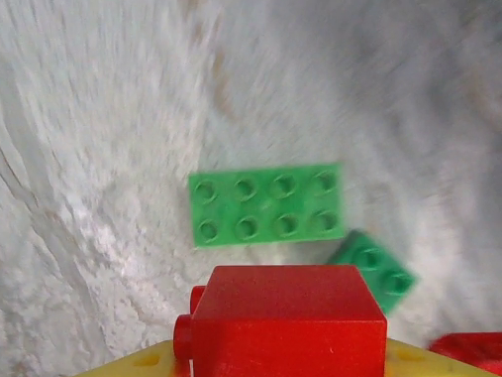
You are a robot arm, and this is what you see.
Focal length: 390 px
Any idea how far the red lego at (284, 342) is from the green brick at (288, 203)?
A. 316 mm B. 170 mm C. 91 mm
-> C.
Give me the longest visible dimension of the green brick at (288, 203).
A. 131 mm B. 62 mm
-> B.
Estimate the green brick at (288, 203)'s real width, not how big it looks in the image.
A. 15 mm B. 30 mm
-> B.
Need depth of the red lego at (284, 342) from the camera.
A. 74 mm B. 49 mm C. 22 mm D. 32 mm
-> A.
